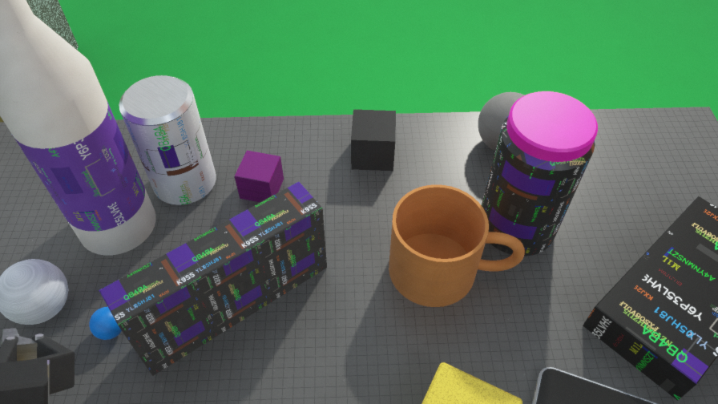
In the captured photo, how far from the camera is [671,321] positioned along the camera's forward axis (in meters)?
0.496

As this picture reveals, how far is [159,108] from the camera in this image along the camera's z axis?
0.531m

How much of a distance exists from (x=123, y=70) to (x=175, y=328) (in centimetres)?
193.7

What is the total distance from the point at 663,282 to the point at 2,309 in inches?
22.17

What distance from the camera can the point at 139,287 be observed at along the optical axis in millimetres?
449

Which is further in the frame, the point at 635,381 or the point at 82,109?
the point at 635,381

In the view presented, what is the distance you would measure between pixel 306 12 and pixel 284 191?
2054 millimetres

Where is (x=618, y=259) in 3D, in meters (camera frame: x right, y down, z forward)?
(0.251, 0.055, 0.578)

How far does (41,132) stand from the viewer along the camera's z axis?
44.9 centimetres

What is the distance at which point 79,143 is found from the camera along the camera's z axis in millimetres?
470

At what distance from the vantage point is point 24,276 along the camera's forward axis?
0.500 meters

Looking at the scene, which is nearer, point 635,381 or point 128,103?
point 635,381

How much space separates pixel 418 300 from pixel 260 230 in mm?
161

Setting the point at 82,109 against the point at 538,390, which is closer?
the point at 82,109

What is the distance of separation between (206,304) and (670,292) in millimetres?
392

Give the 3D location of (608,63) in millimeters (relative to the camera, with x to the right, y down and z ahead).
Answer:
(925, -512, 2213)

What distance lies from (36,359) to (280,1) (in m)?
2.328

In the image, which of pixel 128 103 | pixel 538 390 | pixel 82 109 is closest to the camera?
pixel 82 109

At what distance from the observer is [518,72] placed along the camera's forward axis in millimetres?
2181

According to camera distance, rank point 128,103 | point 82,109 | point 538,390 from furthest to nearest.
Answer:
point 128,103 > point 538,390 > point 82,109

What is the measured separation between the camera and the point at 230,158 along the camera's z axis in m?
0.660

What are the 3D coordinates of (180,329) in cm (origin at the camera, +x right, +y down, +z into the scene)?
(-14.5, 10.3, 48.4)

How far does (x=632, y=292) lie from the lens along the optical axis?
0.513 meters
